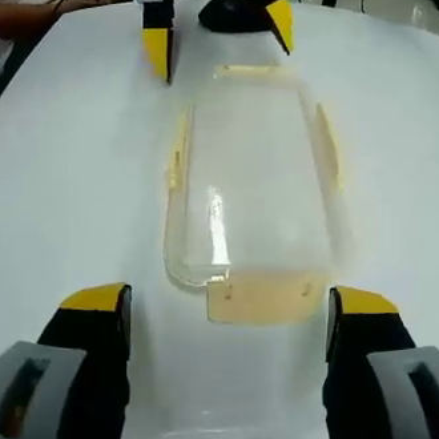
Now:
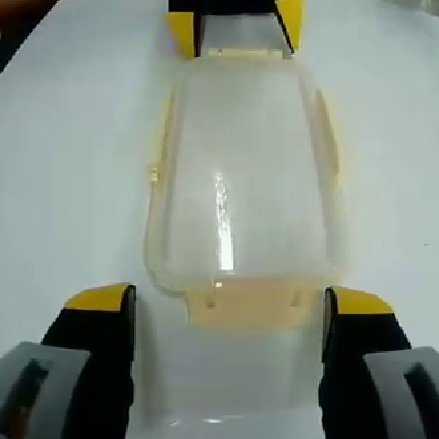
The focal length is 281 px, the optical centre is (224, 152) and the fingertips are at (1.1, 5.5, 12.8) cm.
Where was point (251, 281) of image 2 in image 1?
[264, 277]
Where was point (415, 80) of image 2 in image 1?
[406, 92]
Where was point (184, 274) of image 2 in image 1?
[199, 273]
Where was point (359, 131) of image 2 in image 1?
[356, 140]
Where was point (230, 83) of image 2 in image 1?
[236, 96]
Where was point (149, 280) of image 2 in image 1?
[168, 278]
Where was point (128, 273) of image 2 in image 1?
[132, 273]
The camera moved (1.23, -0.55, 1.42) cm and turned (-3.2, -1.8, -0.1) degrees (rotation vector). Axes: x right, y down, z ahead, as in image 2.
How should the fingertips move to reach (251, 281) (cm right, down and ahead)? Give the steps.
In image 1: (264, 277)
Lens distortion: large, but it has little effect on this depth
Without the rotation = (264, 277) rotated by (3.2, 1.8, 0.1) degrees = (272, 259)
Shift in y = 259 − 281 = -22 px
Pixels from centre = 259 − 152 = 107 px
Depth = (focal length × move down − pixels from centre × move ahead) ÷ shift = (281 × (-0.55) − 107 × 1.42) ÷ (-22) = (-154.55 − 151.94) ÷ (-22) = -306.49 ÷ (-22) = 13.9 cm
Right of the camera ≈ 1.5 cm
Down from the camera ≈ 7.0 cm
Offset = (right, down, depth) − fingertips = (1.5, 7.0, 13.9) − (1.1, 5.5, 12.8) = (0.4, 1.5, 1.1) cm
Between the fingers? maybe
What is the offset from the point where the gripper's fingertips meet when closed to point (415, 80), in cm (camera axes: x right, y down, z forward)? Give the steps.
In image 1: (406, 92)
Lens distortion: too large to triangulate
Depth ≈ 23.3 cm
Right of the camera ≈ 19.7 cm
Down from the camera ≈ -7.4 cm
Offset = (right, down, depth) − fingertips = (19.7, -7.4, 23.3) − (1.1, 5.5, 12.8) = (18.6, -12.9, 10.5) cm
Between the fingers? no
